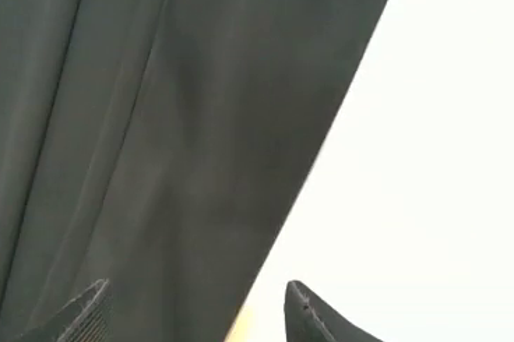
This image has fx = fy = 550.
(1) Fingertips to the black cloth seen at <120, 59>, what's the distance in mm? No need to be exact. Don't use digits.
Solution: one hundred forty-one millimetres
